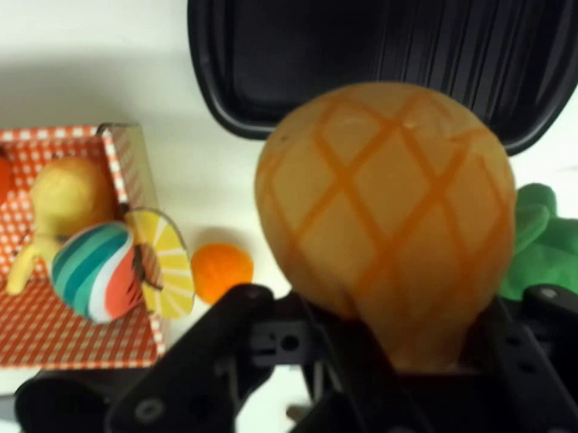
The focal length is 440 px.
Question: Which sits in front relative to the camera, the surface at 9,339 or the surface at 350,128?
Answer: surface at 350,128

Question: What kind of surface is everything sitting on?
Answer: It's a plain white surface, probably a tabletop.

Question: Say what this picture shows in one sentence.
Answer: A wrist-camera view of a black gripper with a rounded orange-yellow plush with a criss-cross pattern right in front of it, above a white surface with a black tray and a checkered box of toys.

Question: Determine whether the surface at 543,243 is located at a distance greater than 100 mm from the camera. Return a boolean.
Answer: true

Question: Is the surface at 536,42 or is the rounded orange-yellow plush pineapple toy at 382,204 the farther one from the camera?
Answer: surface at 536,42

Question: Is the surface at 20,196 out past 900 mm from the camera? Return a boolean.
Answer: false

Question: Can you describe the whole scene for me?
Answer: A rounded orange-yellow plush with criss-cross lines fills the middle of the view, just above the black gripper parts at the bottom. Behind it are a black ridged tray at the top, a small orange ball-like object and something green and soft on the right. On the left is an orange-and-white checkered box holding colorful toys, including a striped one and a yellow one.

